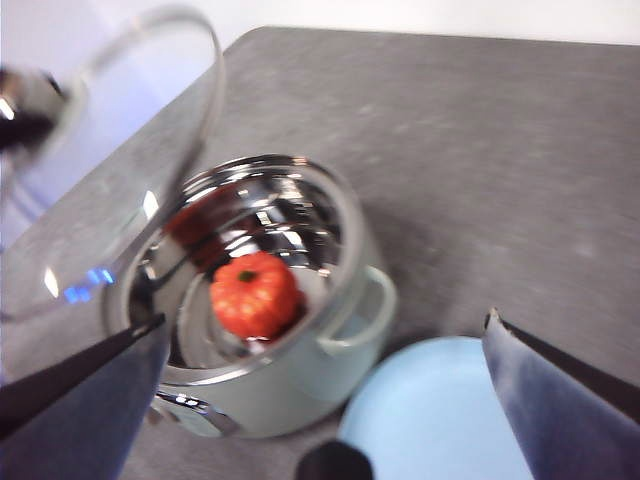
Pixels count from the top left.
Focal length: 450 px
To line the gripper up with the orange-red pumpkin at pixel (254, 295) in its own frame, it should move 6cm left and 11cm down.
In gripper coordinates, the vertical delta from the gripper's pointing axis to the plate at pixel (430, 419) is 21cm down.
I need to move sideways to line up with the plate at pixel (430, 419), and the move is 9cm right.
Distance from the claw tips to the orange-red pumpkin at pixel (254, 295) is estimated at 25cm.
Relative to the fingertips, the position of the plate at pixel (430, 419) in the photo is lower.
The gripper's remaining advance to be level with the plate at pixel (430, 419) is 18cm.
